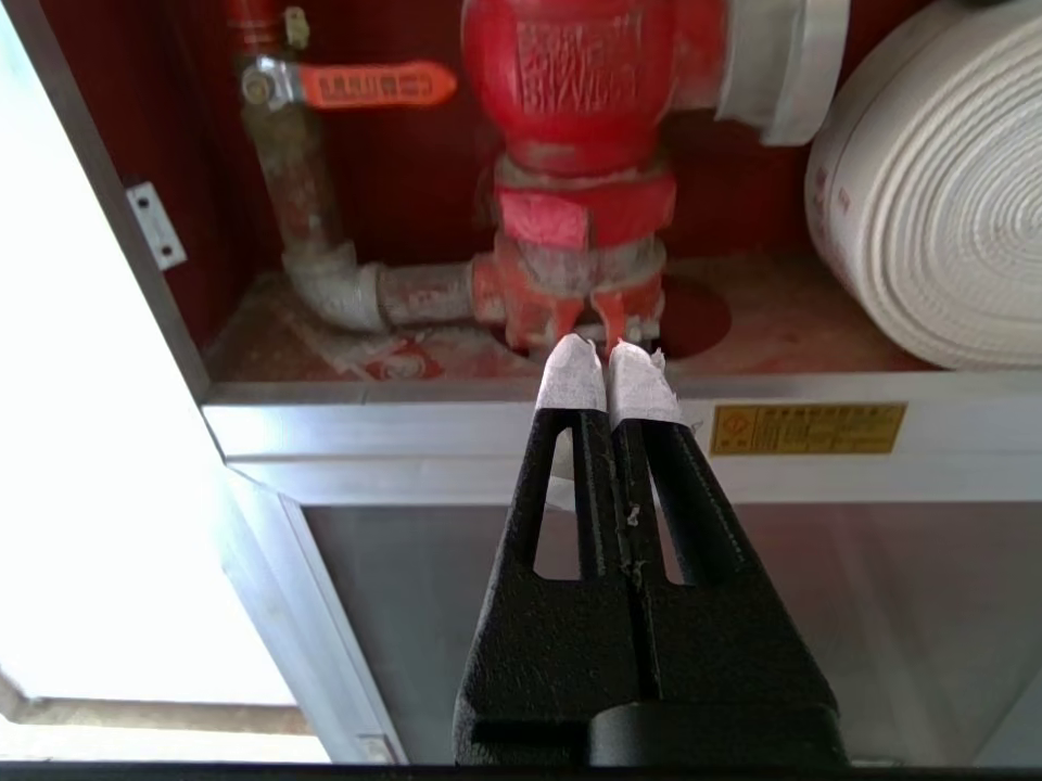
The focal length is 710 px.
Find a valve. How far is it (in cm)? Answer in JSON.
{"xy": [583, 98], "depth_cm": 29.9}
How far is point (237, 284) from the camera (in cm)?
46.9
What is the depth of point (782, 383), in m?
0.351
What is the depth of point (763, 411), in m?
0.348
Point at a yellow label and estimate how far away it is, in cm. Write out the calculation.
Pixel: (807, 429)
Edges: (712, 429), (899, 428)
Size in the image = √((899 − 712)² + (429 − 428)²) = 187 px
True size ≈ 9.2 cm
Distance = focal length × true size / size in the image = 710 × 9.2 / 187 = 34.9 cm
